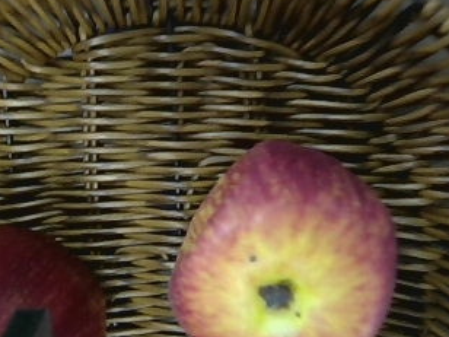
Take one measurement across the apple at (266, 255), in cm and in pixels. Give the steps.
True size: about 5.9 cm
Endpoints: (193, 219), (385, 314)
Size in the image = sqrt((385 - 193)^2 + (314 - 219)^2) = 214 px
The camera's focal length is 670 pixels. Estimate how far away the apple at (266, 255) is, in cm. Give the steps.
Depth = focal length * true size / size in the image = 670 * 5.9 / 214 = 18.5 cm
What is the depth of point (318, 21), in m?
0.219
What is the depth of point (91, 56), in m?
0.238
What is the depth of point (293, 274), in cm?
18.2
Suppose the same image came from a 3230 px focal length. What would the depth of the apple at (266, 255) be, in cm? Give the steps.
Depth = focal length * true size / size in the image = 3230 * 5.9 / 214 = 89.1 cm
